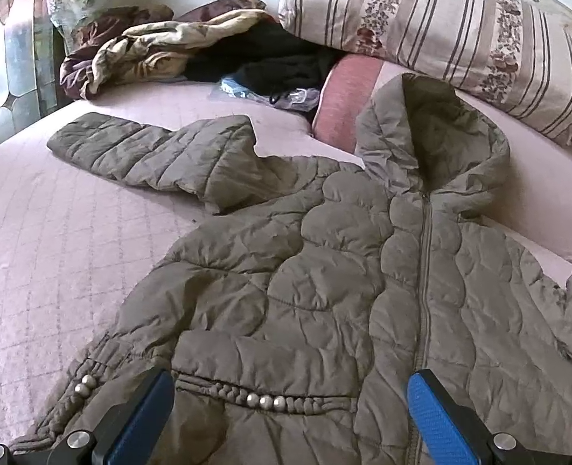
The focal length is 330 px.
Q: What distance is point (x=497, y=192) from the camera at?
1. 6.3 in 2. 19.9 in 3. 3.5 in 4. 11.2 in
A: 2
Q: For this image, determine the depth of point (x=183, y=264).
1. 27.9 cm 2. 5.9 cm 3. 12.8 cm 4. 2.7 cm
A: 1
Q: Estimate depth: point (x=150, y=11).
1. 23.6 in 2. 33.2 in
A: 2
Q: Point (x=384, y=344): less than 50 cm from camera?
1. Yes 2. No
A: 1
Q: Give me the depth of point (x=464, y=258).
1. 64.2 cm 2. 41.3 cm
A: 2
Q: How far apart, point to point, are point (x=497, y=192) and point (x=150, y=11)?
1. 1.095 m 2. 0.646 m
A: 1
